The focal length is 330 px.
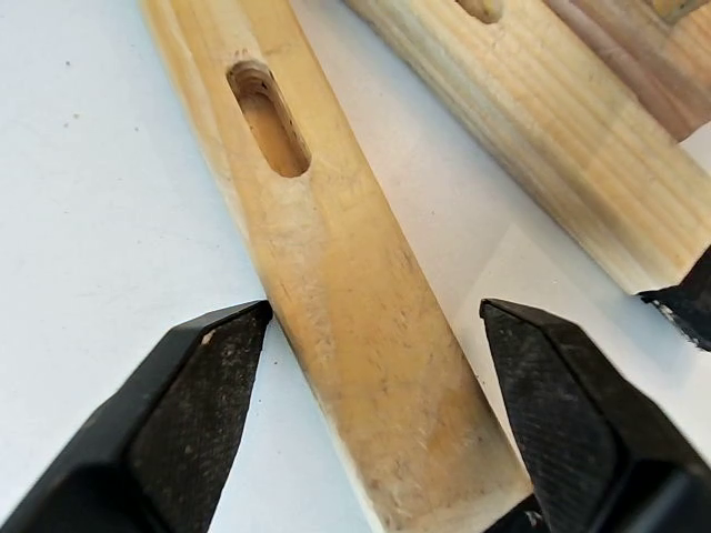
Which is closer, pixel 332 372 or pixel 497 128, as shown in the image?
pixel 332 372

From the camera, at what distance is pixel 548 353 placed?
67 millimetres

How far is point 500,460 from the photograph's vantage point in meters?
0.085

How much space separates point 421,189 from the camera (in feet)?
0.387

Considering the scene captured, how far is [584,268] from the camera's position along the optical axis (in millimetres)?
123

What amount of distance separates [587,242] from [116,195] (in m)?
0.155

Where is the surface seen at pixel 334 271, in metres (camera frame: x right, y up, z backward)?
(-0.008, 0.004, -0.088)

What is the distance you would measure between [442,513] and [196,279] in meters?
0.094

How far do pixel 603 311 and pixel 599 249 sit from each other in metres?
0.023

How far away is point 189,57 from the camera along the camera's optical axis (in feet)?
0.304

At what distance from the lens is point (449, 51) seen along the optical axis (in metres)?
0.107

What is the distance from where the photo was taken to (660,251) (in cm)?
10.2

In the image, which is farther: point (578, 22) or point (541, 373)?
point (578, 22)

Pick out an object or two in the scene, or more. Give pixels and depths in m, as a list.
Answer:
- outer leg (333, 254): 0.089 m

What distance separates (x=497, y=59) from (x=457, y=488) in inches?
4.88

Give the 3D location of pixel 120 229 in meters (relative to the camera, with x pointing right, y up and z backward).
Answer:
(-0.076, 0.018, -0.104)

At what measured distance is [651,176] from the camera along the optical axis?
0.343 feet
